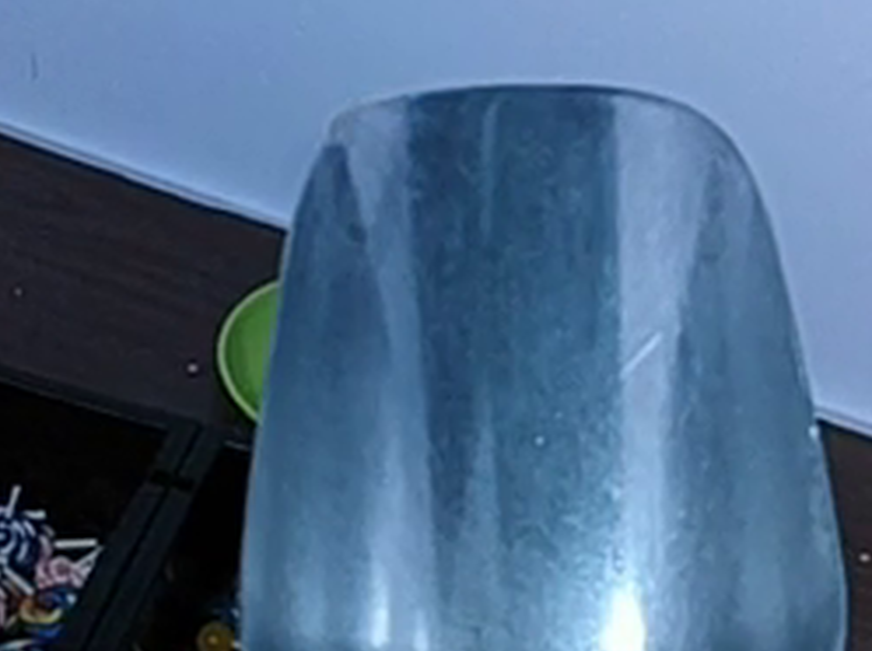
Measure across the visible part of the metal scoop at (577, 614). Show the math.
Real size ≈ 5.9 cm
Endpoints: (243, 614), (845, 614)
Apparent size = 845 - 243 = 602 px
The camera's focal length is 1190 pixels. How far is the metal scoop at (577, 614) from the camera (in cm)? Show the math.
Depth = focal length × real size / apparent size = 1190 × 5.9 / 602 = 11.7 cm
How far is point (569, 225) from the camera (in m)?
0.150
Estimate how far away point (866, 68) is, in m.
0.565
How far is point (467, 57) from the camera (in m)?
0.625
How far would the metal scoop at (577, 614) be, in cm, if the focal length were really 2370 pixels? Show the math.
Depth = focal length × real size / apparent size = 2370 × 5.9 / 602 = 23.2 cm
